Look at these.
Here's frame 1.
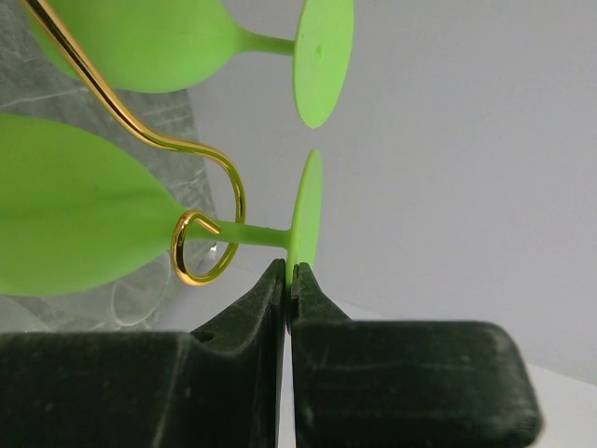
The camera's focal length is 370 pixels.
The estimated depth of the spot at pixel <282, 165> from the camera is 54.2 cm.
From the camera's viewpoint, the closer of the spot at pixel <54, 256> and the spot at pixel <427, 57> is the spot at pixel <54, 256>.
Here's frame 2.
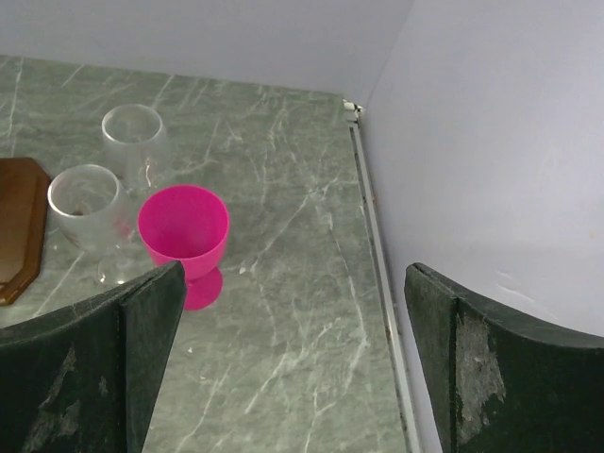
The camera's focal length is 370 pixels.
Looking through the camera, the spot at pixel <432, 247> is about 49.9 cm away.
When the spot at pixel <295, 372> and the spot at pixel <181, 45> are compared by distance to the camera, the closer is the spot at pixel <295, 372>.
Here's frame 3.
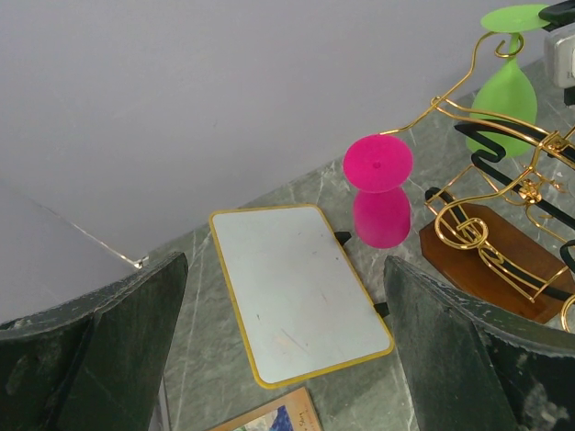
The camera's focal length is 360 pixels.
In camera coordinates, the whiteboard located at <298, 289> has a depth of 53.9 cm.
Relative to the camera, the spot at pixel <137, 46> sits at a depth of 47.2 cm.
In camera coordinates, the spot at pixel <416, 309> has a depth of 11.4 cm.
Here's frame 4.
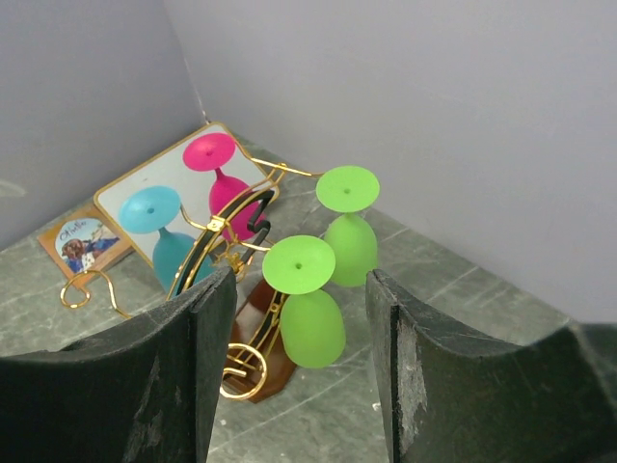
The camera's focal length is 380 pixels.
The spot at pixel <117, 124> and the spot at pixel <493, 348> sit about 99.9 cm from each other.
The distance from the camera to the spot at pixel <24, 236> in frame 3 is 52.2 cm.
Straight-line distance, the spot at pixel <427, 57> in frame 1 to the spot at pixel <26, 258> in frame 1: 37.3 cm.
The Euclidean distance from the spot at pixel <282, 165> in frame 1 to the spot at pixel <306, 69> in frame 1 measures 36.8 cm.
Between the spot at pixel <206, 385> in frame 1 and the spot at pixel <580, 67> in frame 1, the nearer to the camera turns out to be the spot at pixel <206, 385> in frame 1.
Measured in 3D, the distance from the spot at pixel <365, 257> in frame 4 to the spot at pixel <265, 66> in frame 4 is 47.2 cm.
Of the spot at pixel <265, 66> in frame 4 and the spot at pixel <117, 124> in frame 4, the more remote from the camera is the spot at pixel <117, 124> in frame 4.
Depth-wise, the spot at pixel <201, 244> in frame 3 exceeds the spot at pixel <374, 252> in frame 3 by 12.0 cm.
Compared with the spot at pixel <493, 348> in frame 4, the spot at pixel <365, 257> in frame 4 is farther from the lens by 44.2 cm.
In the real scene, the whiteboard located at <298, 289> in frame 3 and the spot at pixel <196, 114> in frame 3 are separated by 32.0 cm, point to point.
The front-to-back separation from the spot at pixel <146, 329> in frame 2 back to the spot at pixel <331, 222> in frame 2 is 47.4 cm.
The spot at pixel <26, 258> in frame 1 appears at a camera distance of 13.7 cm.
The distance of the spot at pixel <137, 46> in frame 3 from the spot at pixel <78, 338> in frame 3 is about 49.6 cm.
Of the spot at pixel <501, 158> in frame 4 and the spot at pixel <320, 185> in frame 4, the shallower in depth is the spot at pixel <320, 185> in frame 4.
